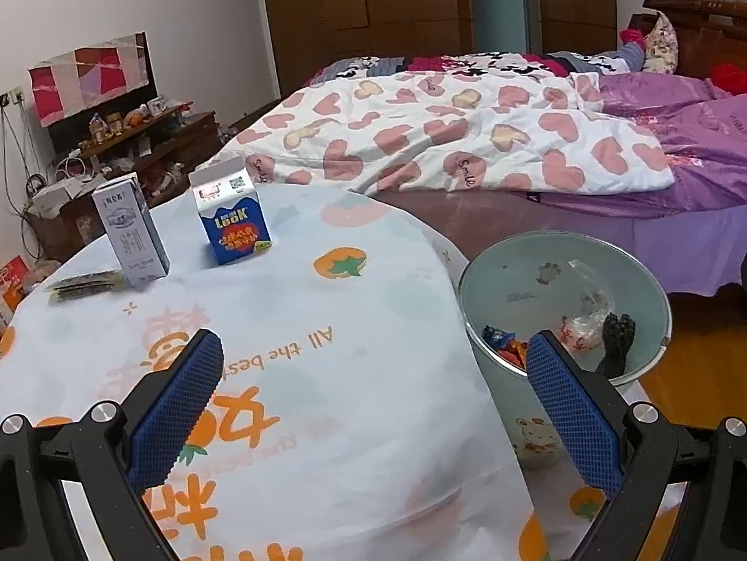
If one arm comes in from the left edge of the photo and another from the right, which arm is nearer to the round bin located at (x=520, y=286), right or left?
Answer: Right.
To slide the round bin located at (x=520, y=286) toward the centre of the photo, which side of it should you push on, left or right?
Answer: Right.
